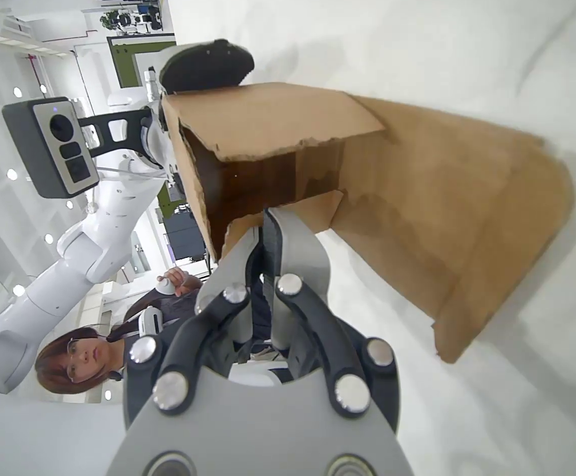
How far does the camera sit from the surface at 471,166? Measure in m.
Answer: About 0.073 m.
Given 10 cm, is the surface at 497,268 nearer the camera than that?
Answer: yes
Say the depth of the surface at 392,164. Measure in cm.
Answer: Its depth is about 10.0 cm.
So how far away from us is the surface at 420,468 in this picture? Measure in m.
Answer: Close to 0.151 m.
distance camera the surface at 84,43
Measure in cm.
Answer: I'd say 415.4 cm.
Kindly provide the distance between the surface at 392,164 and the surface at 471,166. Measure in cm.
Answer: 3.1 cm or so.
